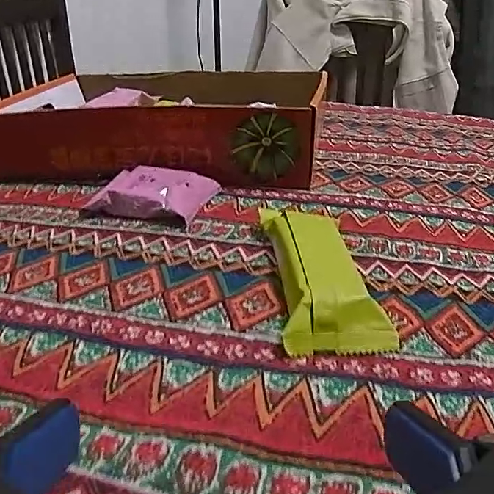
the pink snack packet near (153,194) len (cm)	8.1
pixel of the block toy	not found
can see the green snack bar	yes
